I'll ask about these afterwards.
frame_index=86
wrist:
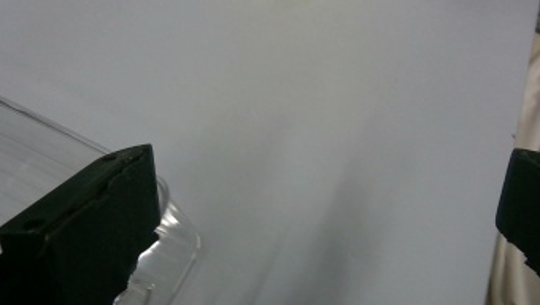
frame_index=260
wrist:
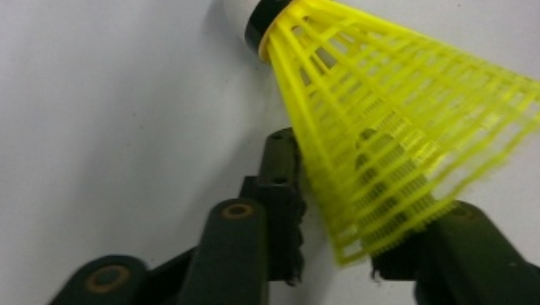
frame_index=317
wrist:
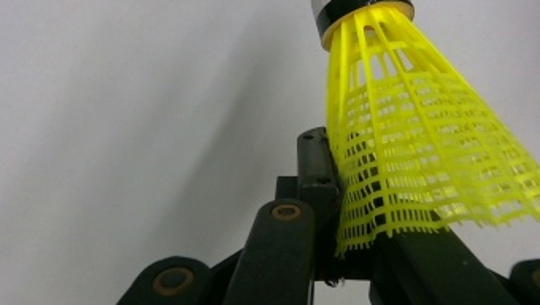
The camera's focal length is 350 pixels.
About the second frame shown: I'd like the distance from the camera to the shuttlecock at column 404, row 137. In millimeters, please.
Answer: approximately 63 millimeters
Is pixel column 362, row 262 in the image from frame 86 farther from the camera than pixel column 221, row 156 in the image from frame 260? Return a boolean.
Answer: true
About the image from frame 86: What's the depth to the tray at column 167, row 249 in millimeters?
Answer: approximately 197 millimeters
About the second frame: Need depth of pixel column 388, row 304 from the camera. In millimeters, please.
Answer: approximately 113 millimeters
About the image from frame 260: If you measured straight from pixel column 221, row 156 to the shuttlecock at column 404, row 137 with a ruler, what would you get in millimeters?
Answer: approximately 63 millimeters
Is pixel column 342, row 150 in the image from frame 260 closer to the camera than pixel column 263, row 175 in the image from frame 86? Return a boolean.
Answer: true
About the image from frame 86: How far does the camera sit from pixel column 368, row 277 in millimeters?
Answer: approximately 188 millimeters
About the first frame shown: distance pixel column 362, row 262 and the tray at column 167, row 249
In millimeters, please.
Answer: approximately 110 millimeters
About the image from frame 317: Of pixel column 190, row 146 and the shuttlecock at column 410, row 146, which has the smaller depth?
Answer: the shuttlecock at column 410, row 146
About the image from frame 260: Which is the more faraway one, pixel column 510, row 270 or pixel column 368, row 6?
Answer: pixel column 368, row 6
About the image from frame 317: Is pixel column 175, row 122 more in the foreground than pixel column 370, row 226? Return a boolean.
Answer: false
